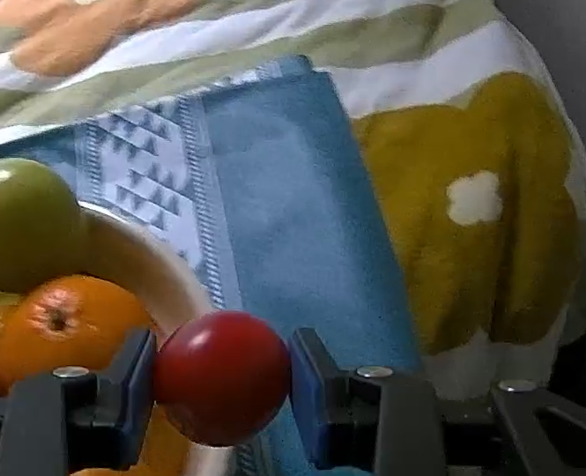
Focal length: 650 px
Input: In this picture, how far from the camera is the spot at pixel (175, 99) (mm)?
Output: 349
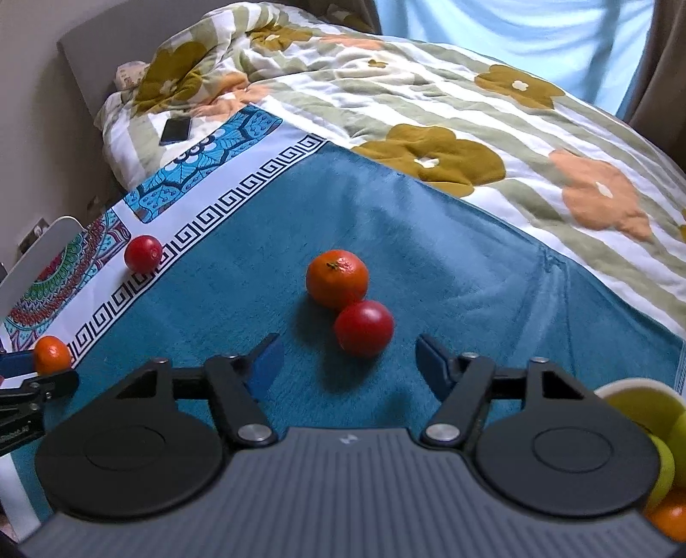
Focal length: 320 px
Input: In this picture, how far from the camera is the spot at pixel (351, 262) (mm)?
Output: 182
